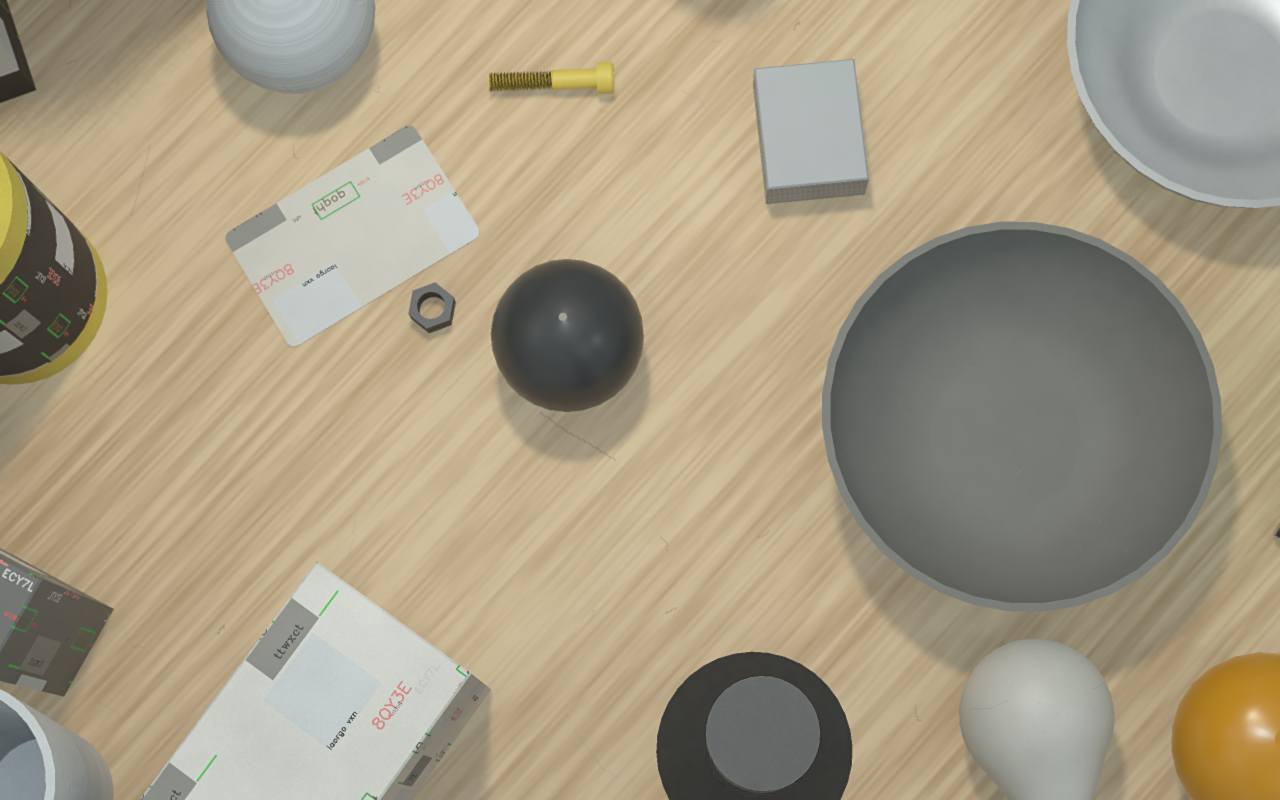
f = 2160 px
**Question:** In this picture, how far from the camera is the ball at <567, 335>, in cm? Answer in JSON.
**Answer:** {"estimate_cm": 77.3}

**Question:** Of the nut at <430, 293> and the bottle at <754, 733>, which lies nearer to the camera? Answer in JSON.
**Answer:** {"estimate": "bottle"}

**Question:** please estimate depth for the spot at pixel <629, 794>
Use cm. Answer in JSON.
**Answer:** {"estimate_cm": 79.4}

**Question:** How far into the scene is the bolt at <557, 79>, counting from the camera, in cm? Answer in JSON.
**Answer:** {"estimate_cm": 84.2}

**Question:** What's the range from the camera to the spot at pixel <1146, 354>, in cm? Answer in JSON.
**Answer:** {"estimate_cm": 80.1}

**Question:** How far is the bolt at <557, 79> from the bottle at <754, 733>, in cm? Answer in JSON.
**Answer:** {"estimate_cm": 35.1}

